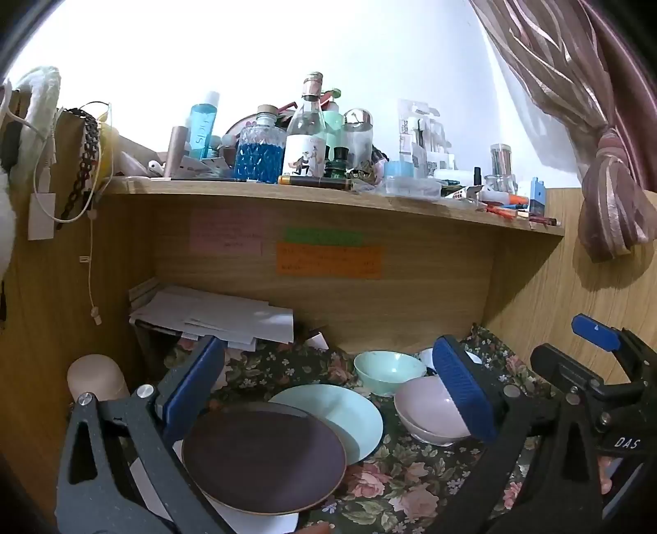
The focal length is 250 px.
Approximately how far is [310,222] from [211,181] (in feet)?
0.84

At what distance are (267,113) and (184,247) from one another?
0.991 feet

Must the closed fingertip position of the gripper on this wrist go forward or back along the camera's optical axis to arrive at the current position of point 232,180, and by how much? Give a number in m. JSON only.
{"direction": "forward", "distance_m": 0.128}

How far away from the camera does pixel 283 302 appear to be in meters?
0.49

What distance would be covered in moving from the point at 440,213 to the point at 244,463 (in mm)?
401

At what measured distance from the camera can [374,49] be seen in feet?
1.41

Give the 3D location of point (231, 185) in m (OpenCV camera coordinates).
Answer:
(-0.098, -0.080, 0.237)

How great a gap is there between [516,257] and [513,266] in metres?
0.02

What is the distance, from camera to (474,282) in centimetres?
55.6

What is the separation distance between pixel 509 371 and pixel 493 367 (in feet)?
0.20

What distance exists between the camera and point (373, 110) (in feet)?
1.50

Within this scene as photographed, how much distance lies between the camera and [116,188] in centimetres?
21.2

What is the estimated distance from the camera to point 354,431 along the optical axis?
324 millimetres

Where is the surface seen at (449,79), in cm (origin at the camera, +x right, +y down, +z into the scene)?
(31.4, -47.6, 46.7)

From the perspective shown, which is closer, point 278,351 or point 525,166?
point 278,351

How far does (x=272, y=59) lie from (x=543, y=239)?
27.31 inches

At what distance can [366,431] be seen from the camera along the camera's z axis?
32.0 centimetres

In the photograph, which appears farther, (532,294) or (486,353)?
(486,353)

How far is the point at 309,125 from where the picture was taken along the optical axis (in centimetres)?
27.7

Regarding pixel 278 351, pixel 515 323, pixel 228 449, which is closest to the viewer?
pixel 228 449

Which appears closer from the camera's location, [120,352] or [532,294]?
[120,352]

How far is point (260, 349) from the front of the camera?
36.5 centimetres

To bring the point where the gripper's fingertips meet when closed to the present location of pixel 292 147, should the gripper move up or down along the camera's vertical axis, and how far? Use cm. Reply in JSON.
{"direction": "up", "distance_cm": 17.1}

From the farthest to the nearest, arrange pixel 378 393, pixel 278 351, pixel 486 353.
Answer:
pixel 486 353 → pixel 378 393 → pixel 278 351

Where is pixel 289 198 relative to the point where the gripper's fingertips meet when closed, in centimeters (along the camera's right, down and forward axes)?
(-3.9, -10.1, 11.9)

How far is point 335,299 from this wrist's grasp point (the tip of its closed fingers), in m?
0.38

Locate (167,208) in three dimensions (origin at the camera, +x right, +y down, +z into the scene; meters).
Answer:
(-0.317, -0.109, 0.419)
